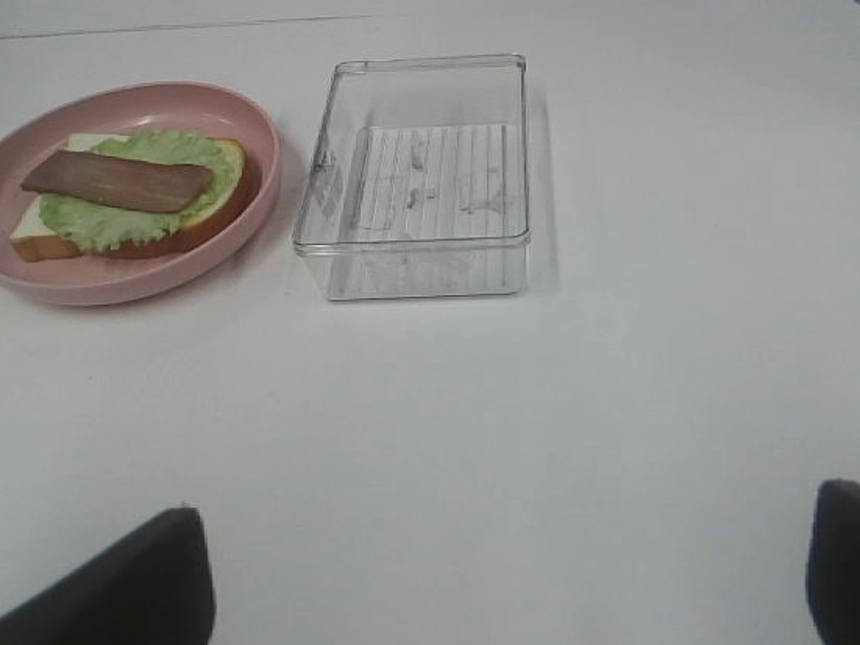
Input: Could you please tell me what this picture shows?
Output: It shows a white tabletop with a pink plate of food and a clear plastic container on it, seen between two dark gripper fingers.
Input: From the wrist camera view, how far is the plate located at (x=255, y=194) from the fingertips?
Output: I'd put it at 0.442 m.
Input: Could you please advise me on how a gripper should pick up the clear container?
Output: Gently grasp one of its upright walls.
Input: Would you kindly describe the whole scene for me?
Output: On a white surface, a round pink dish at the upper left holds what looks like bread topped with lettuce and a brownish strip resembling bacon. To its right sits an open, transparent container with a ribbed bottom. Dark gripper fingers show at the lower left and right edges, and the rest of the surface is bare.
